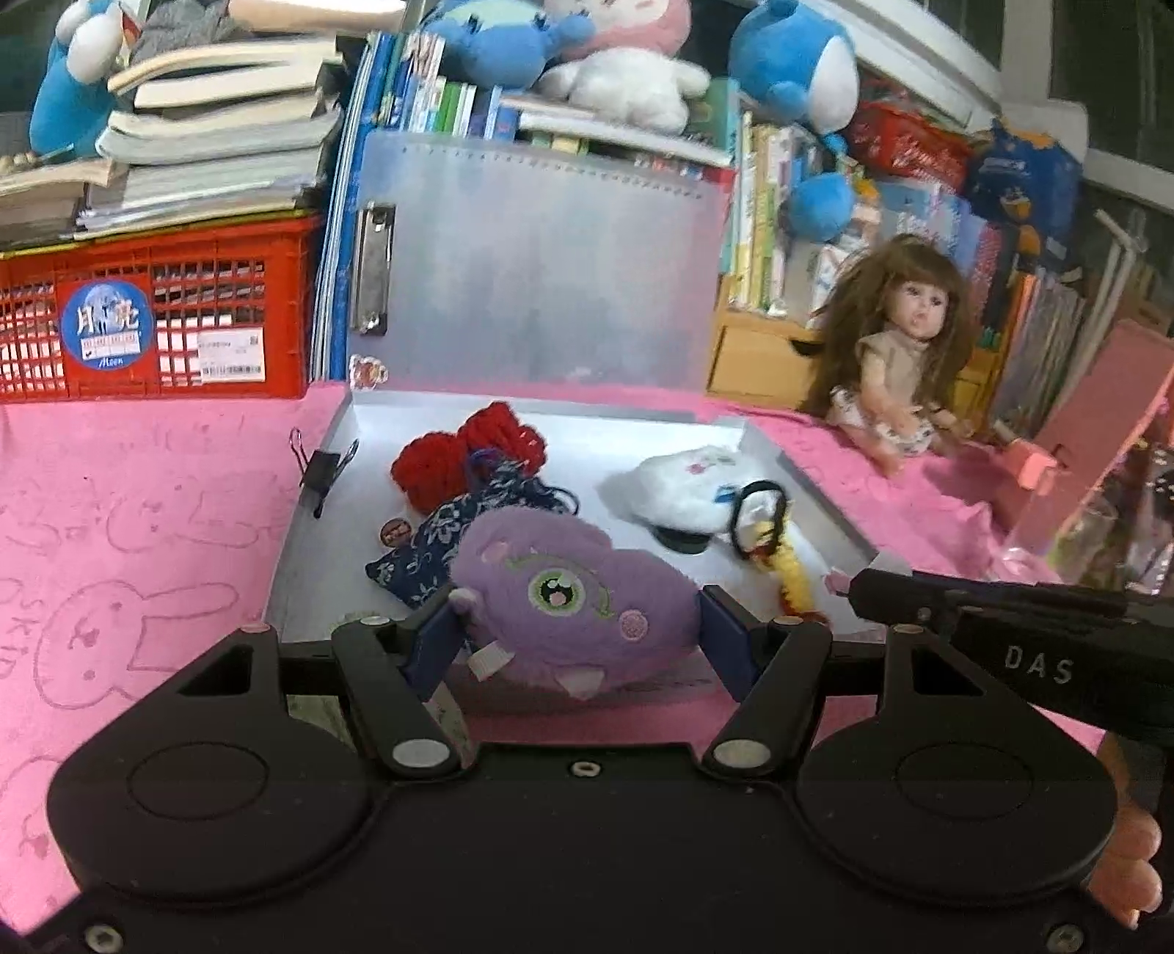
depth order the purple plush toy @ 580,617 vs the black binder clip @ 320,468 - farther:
black binder clip
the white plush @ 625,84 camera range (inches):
16.9
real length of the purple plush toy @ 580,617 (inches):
2.6
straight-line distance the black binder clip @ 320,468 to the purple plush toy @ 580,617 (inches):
7.2
